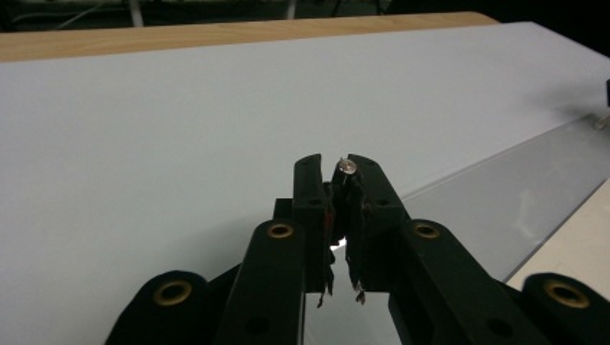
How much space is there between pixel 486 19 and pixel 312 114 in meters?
0.49

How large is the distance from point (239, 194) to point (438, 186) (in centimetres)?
11.9

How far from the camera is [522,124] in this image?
0.26m

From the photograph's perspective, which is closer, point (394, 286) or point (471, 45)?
point (394, 286)

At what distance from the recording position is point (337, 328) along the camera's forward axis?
0.12 metres

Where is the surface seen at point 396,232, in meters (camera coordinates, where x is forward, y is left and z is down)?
(0.073, -0.021, 0.014)

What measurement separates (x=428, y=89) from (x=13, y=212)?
291mm

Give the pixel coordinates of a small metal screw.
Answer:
(347, 167)

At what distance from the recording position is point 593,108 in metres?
0.31

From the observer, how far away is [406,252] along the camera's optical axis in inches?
2.60

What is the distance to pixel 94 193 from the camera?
0.15 metres

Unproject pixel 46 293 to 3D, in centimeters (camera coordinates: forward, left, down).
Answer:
(11.5, 9.6, 4.5)

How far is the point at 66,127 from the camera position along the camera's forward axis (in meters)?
0.17

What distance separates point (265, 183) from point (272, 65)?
13.2 cm

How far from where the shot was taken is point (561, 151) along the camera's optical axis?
0.799 ft

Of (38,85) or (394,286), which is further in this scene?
(38,85)

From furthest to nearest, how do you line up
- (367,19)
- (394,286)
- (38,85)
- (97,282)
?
(367,19) → (38,85) → (97,282) → (394,286)

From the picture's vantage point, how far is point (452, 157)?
0.21 meters
